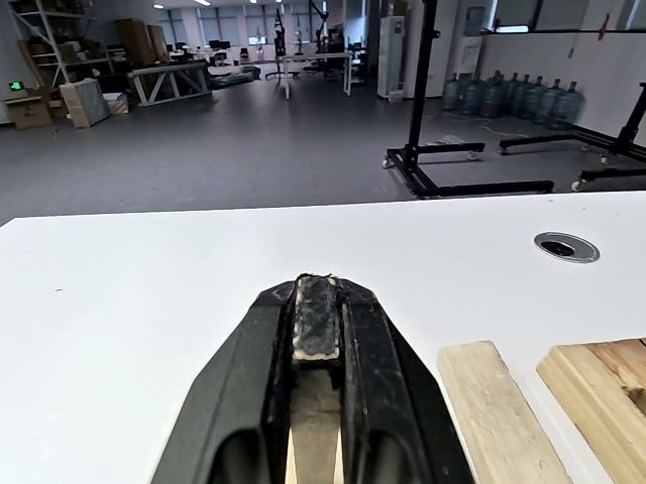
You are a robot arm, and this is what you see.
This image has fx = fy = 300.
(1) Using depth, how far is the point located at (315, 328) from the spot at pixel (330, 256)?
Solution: 23.1 centimetres
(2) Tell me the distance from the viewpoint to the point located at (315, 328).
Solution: 7.1 centimetres
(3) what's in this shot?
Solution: A black gripper over a white table with pieces of light wood on the right, in a large grey-floored room with water jugs, shelving and desks behind.
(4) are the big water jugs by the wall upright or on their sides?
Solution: They're standing upright.
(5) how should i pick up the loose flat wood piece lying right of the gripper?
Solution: grip across its narrow width
